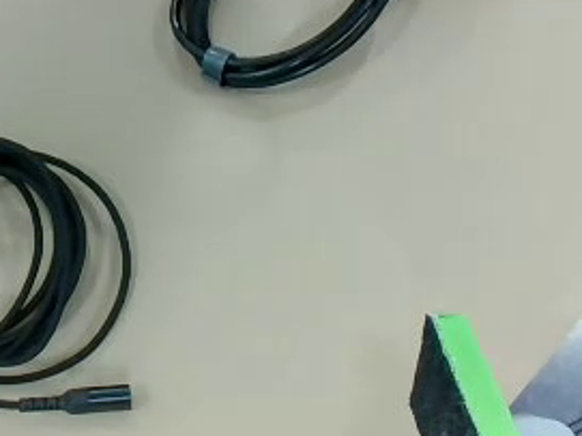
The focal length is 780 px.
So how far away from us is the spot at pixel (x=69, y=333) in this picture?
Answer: 38.4 centimeters
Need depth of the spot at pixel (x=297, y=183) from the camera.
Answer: 41.6 centimeters
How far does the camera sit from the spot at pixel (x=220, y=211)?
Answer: 40.7 centimeters
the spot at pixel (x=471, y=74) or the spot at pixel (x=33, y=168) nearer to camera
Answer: the spot at pixel (x=33, y=168)
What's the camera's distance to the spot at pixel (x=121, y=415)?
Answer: 37.8 centimeters
